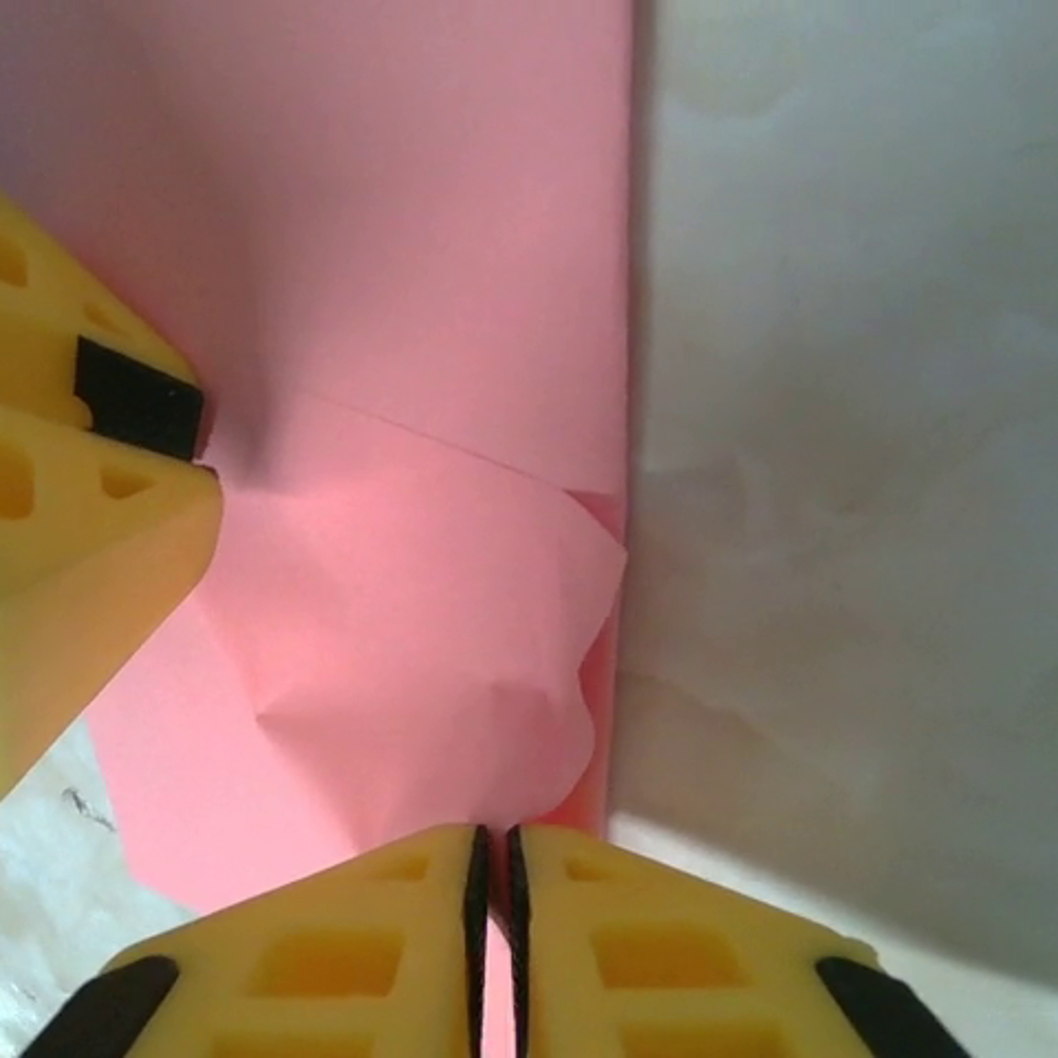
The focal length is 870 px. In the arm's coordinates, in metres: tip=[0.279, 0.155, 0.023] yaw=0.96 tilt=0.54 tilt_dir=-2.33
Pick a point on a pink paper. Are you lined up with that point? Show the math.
Pink paper: pixel (358, 203)
Going straight down, the gripper lands at: (549, 804)
Gap right in the picture ≈ -0.025 m
Gap up in the picture ≈ 0.067 m
Picture right, in the arm's axes = (cos(yaw), sin(yaw)) = (cos(0.96), sin(0.96)) = (0.574, 0.819)
Picture up, in the arm's axes = (-sin(yaw), cos(yaw)) = (-0.819, 0.574)
Move = gap right × picture right + gap up × picture up = -0.025 × (0.574, 0.819) + 0.067 × (-0.819, 0.574) = (-0.069, 0.018) m
Goal = tip + move = (0.279, 0.155) + (-0.069, 0.018) = (0.210, 0.173) m
Length of the move = √((-0.069)² + 0.018²) = 0.071 m
Lined up (within 0.02 m)? 0.071 ≥ 0.02, so no
